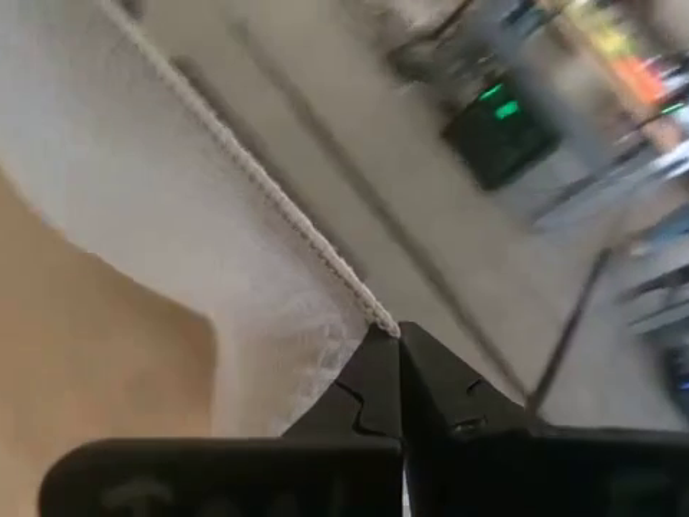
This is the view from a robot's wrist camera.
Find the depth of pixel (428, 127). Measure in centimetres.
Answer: 270.2 cm
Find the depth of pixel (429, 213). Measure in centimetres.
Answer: 228.1 cm
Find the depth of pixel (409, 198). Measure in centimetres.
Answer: 224.2 cm
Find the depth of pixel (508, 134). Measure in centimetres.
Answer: 257.4 cm
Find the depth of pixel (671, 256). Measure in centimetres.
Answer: 300.5 cm
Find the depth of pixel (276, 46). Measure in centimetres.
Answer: 220.2 cm
